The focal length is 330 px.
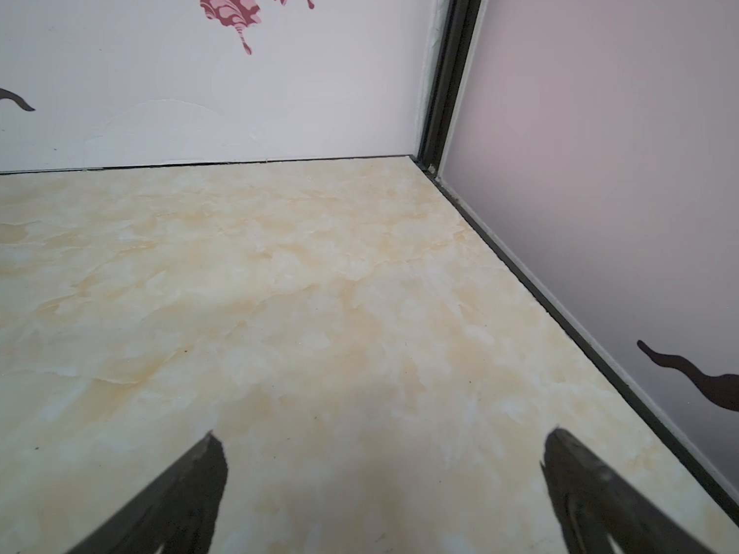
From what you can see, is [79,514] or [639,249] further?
[639,249]

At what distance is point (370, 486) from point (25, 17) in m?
0.496

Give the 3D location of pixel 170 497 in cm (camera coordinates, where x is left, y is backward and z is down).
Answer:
(4.3, -7.6, 4.5)

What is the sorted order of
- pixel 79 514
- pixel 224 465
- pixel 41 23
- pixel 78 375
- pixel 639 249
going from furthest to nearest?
pixel 41 23
pixel 639 249
pixel 78 375
pixel 79 514
pixel 224 465

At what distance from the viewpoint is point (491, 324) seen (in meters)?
0.275

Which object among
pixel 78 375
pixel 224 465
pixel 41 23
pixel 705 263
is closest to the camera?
pixel 224 465

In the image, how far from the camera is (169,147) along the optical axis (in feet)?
1.385

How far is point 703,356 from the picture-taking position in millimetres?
245

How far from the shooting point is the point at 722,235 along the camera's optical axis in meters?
0.221

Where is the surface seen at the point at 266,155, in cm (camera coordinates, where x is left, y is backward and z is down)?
(14.6, -46.7, -16.2)

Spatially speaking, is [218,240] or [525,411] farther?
[218,240]

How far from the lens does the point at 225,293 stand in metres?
0.269

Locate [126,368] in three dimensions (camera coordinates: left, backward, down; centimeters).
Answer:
(15.3, -21.8, 5.4)

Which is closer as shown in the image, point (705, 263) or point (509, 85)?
point (705, 263)

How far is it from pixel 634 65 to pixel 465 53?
0.230m

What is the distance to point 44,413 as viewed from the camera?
19.5cm

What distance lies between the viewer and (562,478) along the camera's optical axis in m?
0.088

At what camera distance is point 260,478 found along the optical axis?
0.184 metres

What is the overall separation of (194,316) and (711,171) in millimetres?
386

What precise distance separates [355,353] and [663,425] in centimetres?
26.8

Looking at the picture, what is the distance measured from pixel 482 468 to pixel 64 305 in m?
0.301

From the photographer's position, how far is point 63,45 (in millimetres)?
342

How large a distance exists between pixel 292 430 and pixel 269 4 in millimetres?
425
